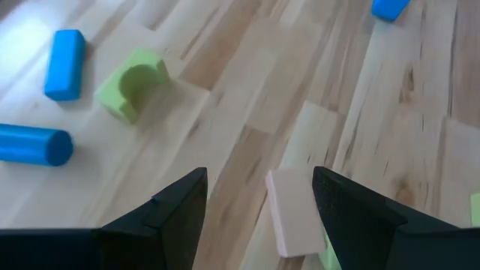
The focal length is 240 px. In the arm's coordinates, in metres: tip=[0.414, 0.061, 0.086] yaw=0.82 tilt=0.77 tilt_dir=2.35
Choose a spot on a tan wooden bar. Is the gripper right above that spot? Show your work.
Tan wooden bar: pixel (289, 212)
Going straight down, the gripper lands at: (250, 210)
Gap right in the picture ≈ 0.027 m
Gap up in the picture ≈ -0.005 m
Picture right, in the arm's axes = (cos(yaw), sin(yaw)) = (cos(0.82), sin(0.82)) = (0.682, 0.731)
Picture up, in the arm's axes = (-sin(yaw), cos(yaw)) = (-0.731, 0.682)
Move = gap right × picture right + gap up × picture up = 0.027 × (0.682, 0.731) + (-0.005) × (-0.731, 0.682) = (0.022, 0.016) m
Goal = tip + move = (0.414, 0.061) + (0.022, 0.016) = (0.436, 0.077) m
Distance to move = √(0.022² + 0.016²) = 0.027 m
Lined up (within 0.02 m)? 0.027 ≥ 0.02, so no
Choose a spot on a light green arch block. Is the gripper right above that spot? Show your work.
Light green arch block: pixel (134, 82)
Going straight down, the gripper lands at: (250, 210)
Gap right in the picture ≈ -0.107 m
Gap up in the picture ≈ 0.112 m
Picture right, in the arm's axes = (cos(yaw), sin(yaw)) = (cos(0.82), sin(0.82)) = (0.682, 0.731)
Picture up, in the arm's axes = (-sin(yaw), cos(yaw)) = (-0.731, 0.682)
Move = gap right × picture right + gap up × picture up = -0.107 × (0.682, 0.731) + 0.112 × (-0.731, 0.682) = (-0.155, -0.002) m
Goal = tip + move = (0.414, 0.061) + (-0.155, -0.002) = (0.259, 0.059) m
Distance to move = √((-0.155)² + (-0.002)²) = 0.155 m
Lined up (within 0.02 m)? 0.155 ≥ 0.02, so no
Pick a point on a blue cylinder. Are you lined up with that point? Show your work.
Blue cylinder: pixel (34, 144)
Going straight down, the gripper lands at: (250, 210)
Gap right in the picture ≈ -0.170 m
Gap up in the picture ≈ 0.045 m
Picture right, in the arm's axes = (cos(yaw), sin(yaw)) = (cos(0.82), sin(0.82)) = (0.682, 0.731)
Picture up, in the arm's axes = (-sin(yaw), cos(yaw)) = (-0.731, 0.682)
Move = gap right × picture right + gap up × picture up = -0.170 × (0.682, 0.731) + 0.045 × (-0.731, 0.682) = (-0.149, -0.094) m
Goal = tip + move = (0.414, 0.061) + (-0.149, -0.094) = (0.265, -0.033) m
Distance to move = √((-0.149)² + (-0.094)²) = 0.176 m
Lined up (within 0.02 m)? 0.176 ≥ 0.02, so no
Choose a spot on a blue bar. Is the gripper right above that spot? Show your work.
Blue bar: pixel (64, 53)
Going straight down, the gripper lands at: (250, 210)
Gap right in the picture ≈ -0.181 m
Gap up in the picture ≈ 0.146 m
Picture right, in the arm's axes = (cos(yaw), sin(yaw)) = (cos(0.82), sin(0.82)) = (0.682, 0.731)
Picture up, in the arm's axes = (-sin(yaw), cos(yaw)) = (-0.731, 0.682)
Move = gap right × picture right + gap up × picture up = -0.181 × (0.682, 0.731) + 0.146 × (-0.731, 0.682) = (-0.230, -0.033) m
Goal = tip + move = (0.414, 0.061) + (-0.230, -0.033) = (0.184, 0.028) m
Distance to move = √((-0.230)² + (-0.033)²) = 0.232 m
Lined up (within 0.02 m)? 0.232 ≥ 0.02, so no
